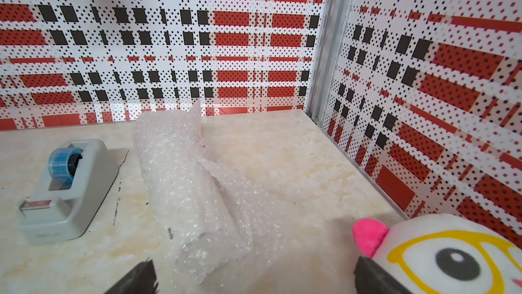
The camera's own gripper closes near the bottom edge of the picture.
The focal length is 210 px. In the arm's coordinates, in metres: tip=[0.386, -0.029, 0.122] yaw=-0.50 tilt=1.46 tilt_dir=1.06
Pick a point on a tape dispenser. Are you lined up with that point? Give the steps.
Tape dispenser: at (80, 173)
Spot straight below the gripper: below the picture
Offset right in the picture ≈ -0.201 m
Offset up in the picture ≈ 0.142 m
Picture right, in the arm's axes = (cos(yaw), sin(yaw)) = (cos(-0.50), sin(-0.50)) = (0.878, -0.479)
Picture up, in the arm's axes = (-sin(yaw), cos(yaw)) = (0.479, 0.878)
Move = offset right × picture right + offset up × picture up = -0.201 × (0.878, -0.479) + 0.142 × (0.479, 0.878) = (-0.108, 0.221) m
New position = tip + move = (0.386, -0.029) + (-0.108, 0.221) = (0.278, 0.192) m
Distance to move = √((-0.108)² + 0.221²) = 0.246 m
Lined up (within 0.02 m)? 0.246 ≥ 0.02, so no
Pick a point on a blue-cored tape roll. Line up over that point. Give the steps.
Blue-cored tape roll: at (63, 159)
Spot straight below the gripper: below the picture
Offset right in the picture ≈ -0.215 m
Offset up in the picture ≈ 0.146 m
Picture right, in the arm's axes = (cos(yaw), sin(yaw)) = (cos(-0.50), sin(-0.50)) = (0.878, -0.479)
Picture up, in the arm's axes = (-sin(yaw), cos(yaw)) = (0.479, 0.878)
Move = offset right × picture right + offset up × picture up = -0.215 × (0.878, -0.479) + 0.146 × (0.479, 0.878) = (-0.119, 0.231) m
New position = tip + move = (0.386, -0.029) + (-0.119, 0.231) = (0.267, 0.202) m
Distance to move = √((-0.119)² + 0.231²) = 0.260 m
Lined up before moving (within 0.02 m)? 0.260 ≥ 0.02, so no
